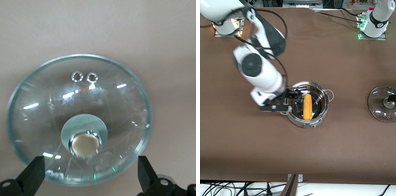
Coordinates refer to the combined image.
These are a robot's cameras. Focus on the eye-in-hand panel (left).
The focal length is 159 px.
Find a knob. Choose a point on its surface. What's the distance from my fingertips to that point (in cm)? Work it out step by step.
Where the fingertips would meet: pixel (91, 159), depth: about 16.4 cm
Knob: pixel (86, 145), depth: about 21.5 cm
Forward = object depth - fingertip depth = 21.5 - 16.4 = 5.1 cm
Right of the fingertips: about -1.1 cm
Down from the fingertips: about 0.0 cm
Distance = sqrt(forward^2 + right^2 + down^2) = sqrt(5.1^2 + (-1.1)^2 + 0.0^2) = 5.2 cm
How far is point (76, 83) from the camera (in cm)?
24.1
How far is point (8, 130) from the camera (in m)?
0.25
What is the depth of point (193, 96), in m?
0.28
